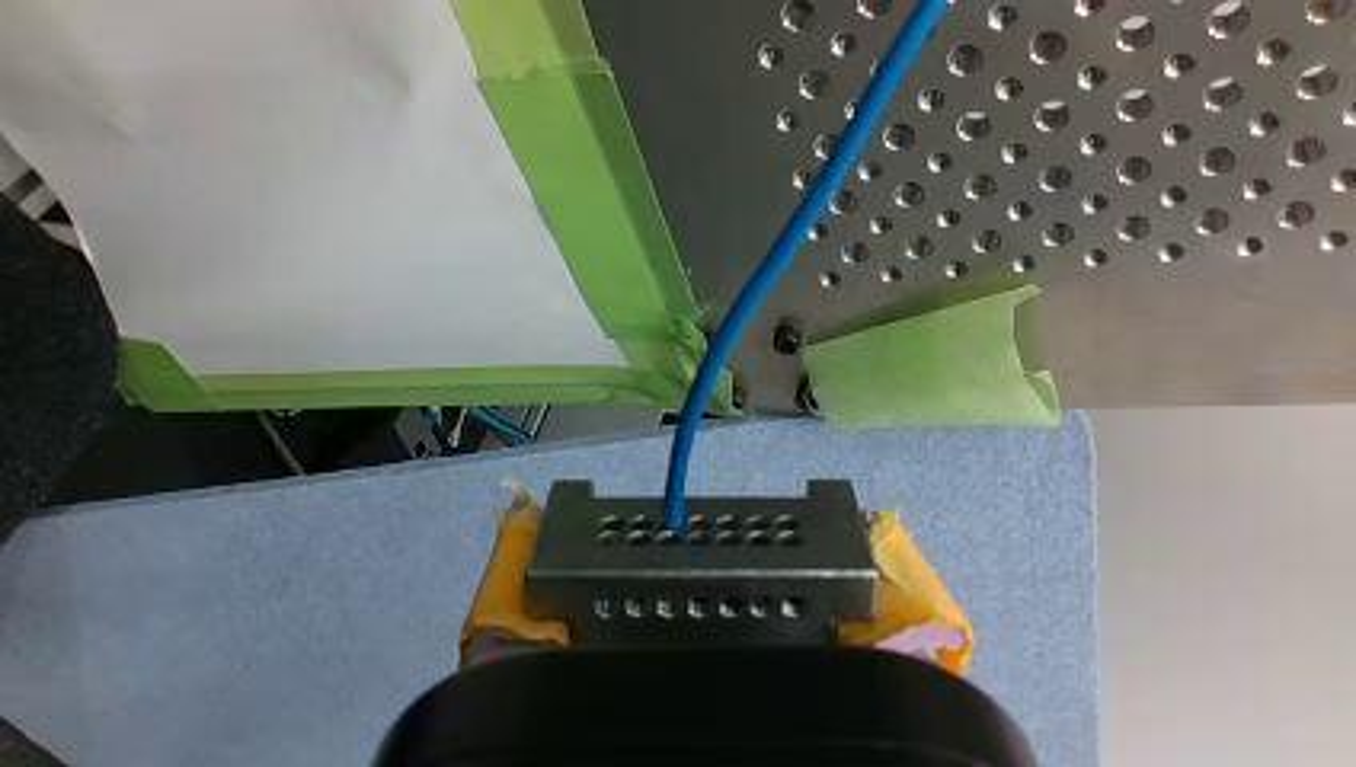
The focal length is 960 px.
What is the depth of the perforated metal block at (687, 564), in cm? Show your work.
Physical size ≈ 3.9 cm
Opposite edges: (532, 564), (871, 564)
Apparent size = 871 − 532 = 339 px
Depth = focal length × physical size / apparent size = 960 × 3.9 / 339 = 11.0 cm
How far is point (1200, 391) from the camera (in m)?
0.319
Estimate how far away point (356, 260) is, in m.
0.380
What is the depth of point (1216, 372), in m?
0.311
